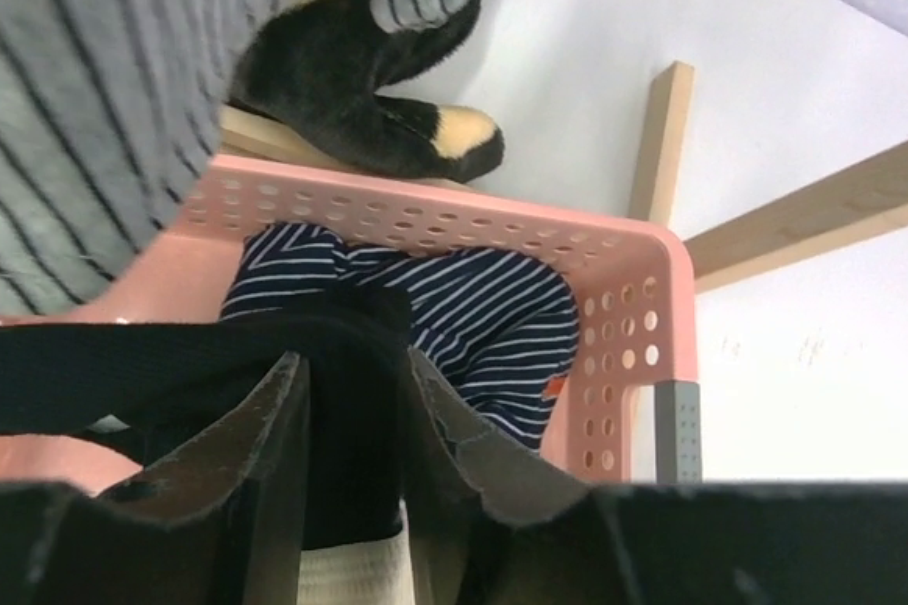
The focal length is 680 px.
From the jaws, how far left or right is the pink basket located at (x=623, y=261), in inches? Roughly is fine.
5 in right
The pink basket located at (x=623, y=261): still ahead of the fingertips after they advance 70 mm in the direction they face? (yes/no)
yes
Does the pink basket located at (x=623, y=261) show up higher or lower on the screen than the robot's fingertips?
higher
